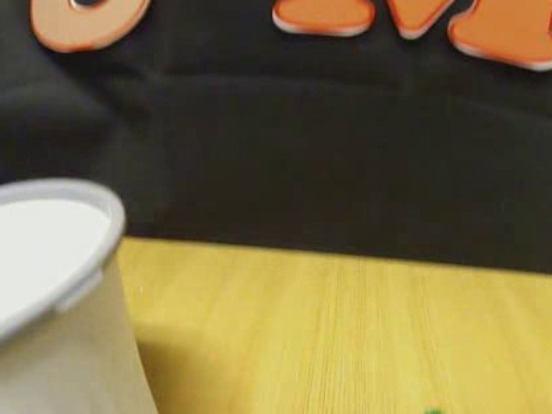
is the surface at (524,94) further away than 20 cm from cam
Answer yes or no. yes
From the camera's viewpoint, is the surface at (519,193) closer in than the surface at (534,90)? Answer yes or no. no
Measure the surface at (534,90) to the surface at (498,149), straight line. Measure in centimeters. No need to be exact. about 9 cm
what is distance of the surface at (496,81) to the camera
Measure in centimeters. No need to be exact. about 40 cm
